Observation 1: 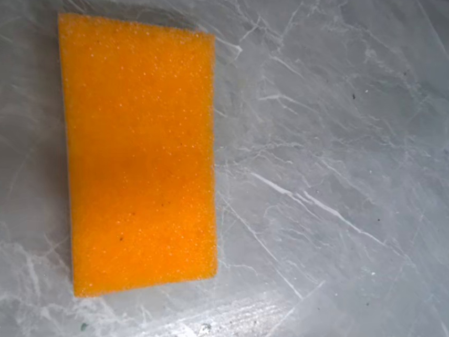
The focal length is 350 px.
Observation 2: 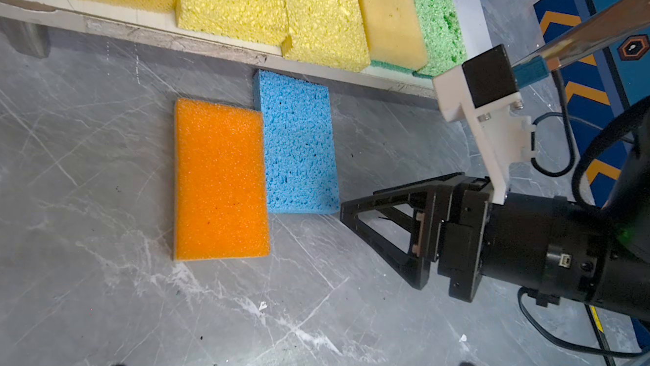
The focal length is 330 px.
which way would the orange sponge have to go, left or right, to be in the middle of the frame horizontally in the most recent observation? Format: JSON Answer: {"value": "right"}
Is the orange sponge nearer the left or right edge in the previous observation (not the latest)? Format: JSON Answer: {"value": "left"}
